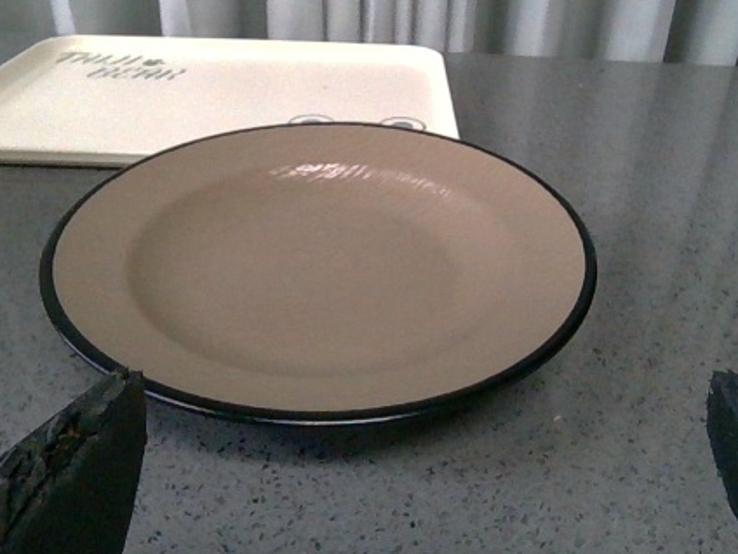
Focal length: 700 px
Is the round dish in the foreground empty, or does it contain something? The round dish is empty.
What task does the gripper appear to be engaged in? Apparently, approaching a plate to handle it.
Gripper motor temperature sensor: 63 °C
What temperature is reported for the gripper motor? The gripper motor temperature is reported as 63 °C.
What distance is the point at [347, 260] from the camera at (cm)? 33.2
What's the z-distance of the tray at [190, 96] from the camera (cm)? 56.8
Work out how far the grey speckled table at [702, 244] is from the camera's viewpoint. Use cm. 38.8
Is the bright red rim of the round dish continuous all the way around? The rim is black, not red.
